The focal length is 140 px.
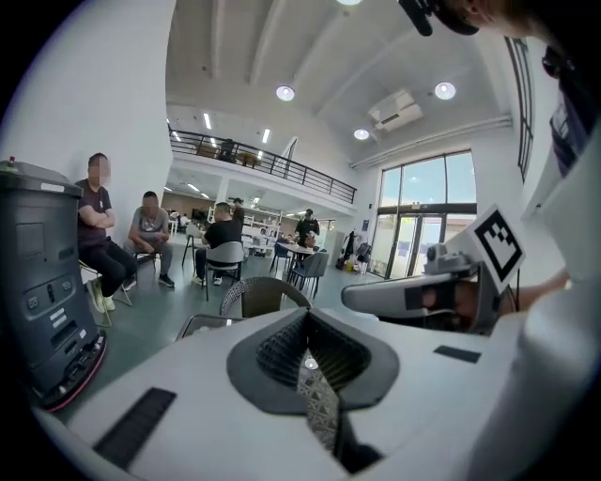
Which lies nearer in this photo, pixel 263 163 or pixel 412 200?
pixel 412 200

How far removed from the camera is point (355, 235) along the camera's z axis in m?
5.21

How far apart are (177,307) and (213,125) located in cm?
806.8

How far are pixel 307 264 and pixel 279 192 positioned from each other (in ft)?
11.38

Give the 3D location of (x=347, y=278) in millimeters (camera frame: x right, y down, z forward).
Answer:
(1401, 1199, 4171)

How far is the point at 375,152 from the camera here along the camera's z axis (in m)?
4.98

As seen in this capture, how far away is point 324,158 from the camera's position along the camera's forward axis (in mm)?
5613

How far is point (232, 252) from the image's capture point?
61.65 inches

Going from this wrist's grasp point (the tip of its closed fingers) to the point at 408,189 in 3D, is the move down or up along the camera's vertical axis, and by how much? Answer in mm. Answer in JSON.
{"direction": "up", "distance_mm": 1834}

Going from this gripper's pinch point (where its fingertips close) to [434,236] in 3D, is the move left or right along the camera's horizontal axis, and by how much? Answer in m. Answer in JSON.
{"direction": "right", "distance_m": 3.918}

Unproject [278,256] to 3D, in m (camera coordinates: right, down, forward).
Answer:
(-0.590, 0.424, 3.431)

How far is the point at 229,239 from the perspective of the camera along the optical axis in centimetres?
151.0

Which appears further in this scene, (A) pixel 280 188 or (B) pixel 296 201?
(B) pixel 296 201

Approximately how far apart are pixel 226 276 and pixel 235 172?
3.38 m

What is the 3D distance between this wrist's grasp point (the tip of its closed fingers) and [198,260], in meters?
2.14

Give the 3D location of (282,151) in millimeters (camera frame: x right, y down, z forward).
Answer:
(-1023, -4456, 6452)

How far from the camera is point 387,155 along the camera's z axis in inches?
174.73

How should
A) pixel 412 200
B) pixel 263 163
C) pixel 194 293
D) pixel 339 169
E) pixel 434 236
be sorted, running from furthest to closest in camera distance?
1. pixel 339 169
2. pixel 263 163
3. pixel 412 200
4. pixel 434 236
5. pixel 194 293

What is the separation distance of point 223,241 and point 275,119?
5730 millimetres

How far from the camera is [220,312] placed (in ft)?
1.90

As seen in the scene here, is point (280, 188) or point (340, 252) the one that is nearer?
point (280, 188)

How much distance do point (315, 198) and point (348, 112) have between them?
3.70 m

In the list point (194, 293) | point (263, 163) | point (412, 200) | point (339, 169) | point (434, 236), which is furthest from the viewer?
point (339, 169)

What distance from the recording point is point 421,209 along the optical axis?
12.177ft

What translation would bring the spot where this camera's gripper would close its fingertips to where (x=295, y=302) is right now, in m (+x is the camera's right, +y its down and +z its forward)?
(-0.056, 0.371, 0.806)

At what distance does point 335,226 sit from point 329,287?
4.27 meters

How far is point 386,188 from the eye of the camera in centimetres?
504.1
